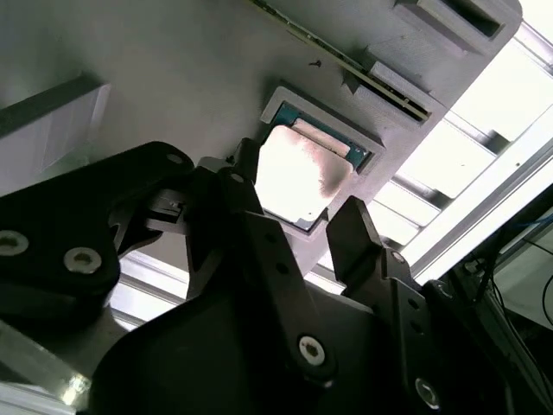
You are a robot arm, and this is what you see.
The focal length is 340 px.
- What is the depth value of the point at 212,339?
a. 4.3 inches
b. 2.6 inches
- b.
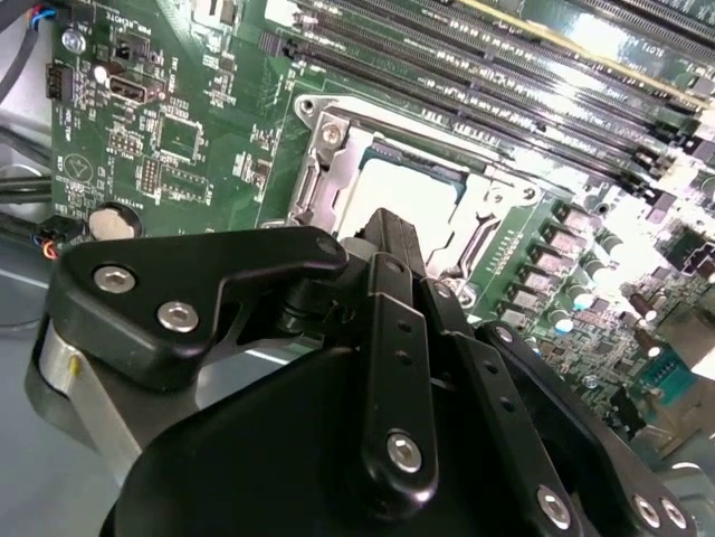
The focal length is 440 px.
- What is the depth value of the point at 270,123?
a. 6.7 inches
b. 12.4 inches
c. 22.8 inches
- a.
